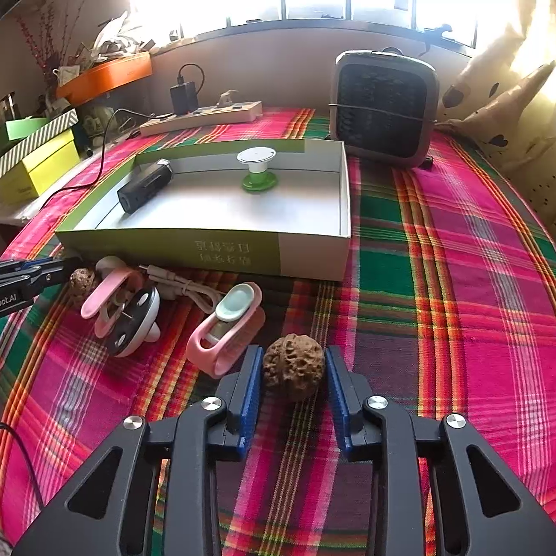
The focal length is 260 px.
Toward the wrinkly brown walnut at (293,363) in the image: is the grey square fan heater moved up or down?
Down.
Is the wrinkly brown walnut under 1 cm wide?
No.
If a person carried the wrinkly brown walnut to the grey square fan heater, would they be moving it farther from the camera or closer to the camera?
Farther.
Left or right: which way does the wrinkly brown walnut travel to reach the grey square fan heater in this shot?
Right.
